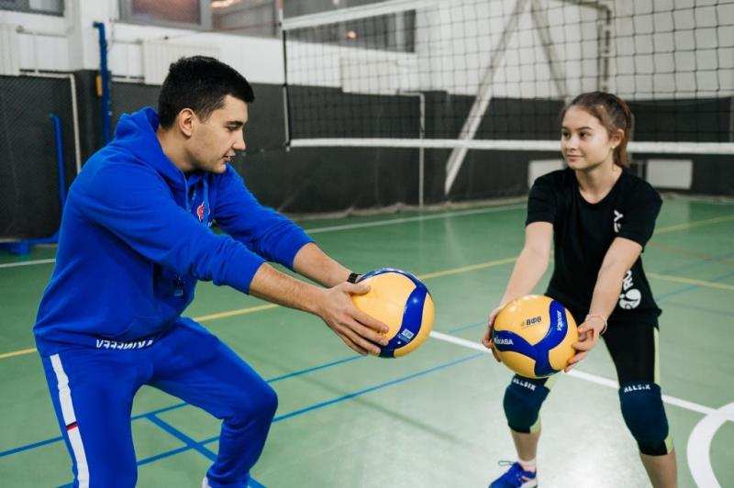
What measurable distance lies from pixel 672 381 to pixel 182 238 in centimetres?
351

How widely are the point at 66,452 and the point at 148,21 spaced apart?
26.7 feet

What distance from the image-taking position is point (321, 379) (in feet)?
14.2

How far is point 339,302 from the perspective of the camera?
2031 mm

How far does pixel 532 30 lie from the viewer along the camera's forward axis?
48.2ft

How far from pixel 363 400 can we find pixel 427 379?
21.6 inches

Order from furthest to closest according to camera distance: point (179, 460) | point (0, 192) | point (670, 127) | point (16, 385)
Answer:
point (670, 127) > point (0, 192) > point (16, 385) > point (179, 460)

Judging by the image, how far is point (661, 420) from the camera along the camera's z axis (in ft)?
8.23

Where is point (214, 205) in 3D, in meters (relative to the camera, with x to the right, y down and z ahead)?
(-0.61, -0.15, 2.71)

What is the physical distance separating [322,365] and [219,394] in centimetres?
212

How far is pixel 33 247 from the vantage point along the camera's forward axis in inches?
355

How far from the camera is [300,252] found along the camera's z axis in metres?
2.63

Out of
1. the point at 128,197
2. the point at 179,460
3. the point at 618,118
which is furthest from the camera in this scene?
the point at 179,460

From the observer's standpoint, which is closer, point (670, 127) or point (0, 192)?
point (0, 192)

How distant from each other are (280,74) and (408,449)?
29.6 feet

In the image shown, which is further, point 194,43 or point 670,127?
point 670,127

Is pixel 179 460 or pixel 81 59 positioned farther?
pixel 81 59

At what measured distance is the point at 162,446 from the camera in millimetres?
3410

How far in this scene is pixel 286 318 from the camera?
226 inches

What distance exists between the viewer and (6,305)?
19.9 ft

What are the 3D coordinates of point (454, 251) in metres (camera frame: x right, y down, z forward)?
(1.13, 0.10, 8.73)

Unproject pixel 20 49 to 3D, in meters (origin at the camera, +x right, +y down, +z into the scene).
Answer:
(-4.45, -2.51, 8.69)

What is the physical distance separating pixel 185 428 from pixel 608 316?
2.27 meters
